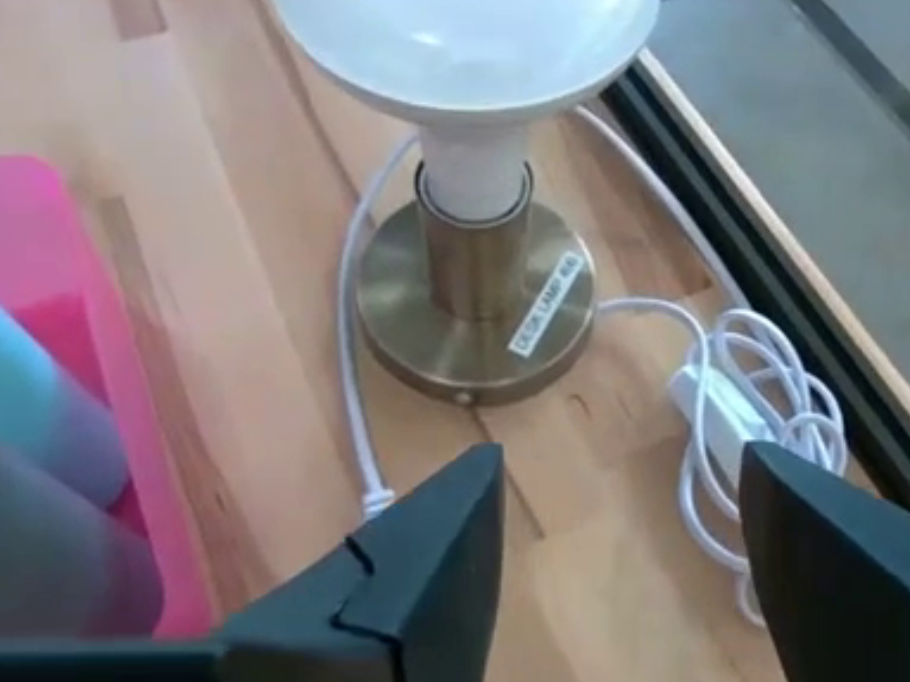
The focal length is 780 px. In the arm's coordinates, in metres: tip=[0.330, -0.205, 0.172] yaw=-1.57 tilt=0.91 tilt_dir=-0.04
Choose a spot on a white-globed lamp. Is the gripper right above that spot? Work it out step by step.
White-globed lamp: pixel (464, 24)
Spot straight below the gripper: (569, 678)
Error right in the image ≈ -0.034 m
Error up in the image ≈ 0.110 m
Image right, in the arm's axes = (cos(yaw), sin(yaw)) = (cos(-1.57), sin(-1.57)) = (0.001, -1.000)
Image up, in the arm's axes = (-sin(yaw), cos(yaw)) = (1.000, 0.001)
Move = error right × image right + error up × image up = -0.034 × (0.001, -1.000) + 0.110 × (1.000, 0.001) = (0.110, 0.034) m
Goal = tip + move = (0.330, -0.205) + (0.110, 0.034) = (0.440, -0.171) m
Distance to move = √(0.110² + 0.034²) = 0.115 m
Lined up (within 0.02 m)? 0.115 ≥ 0.02, so no
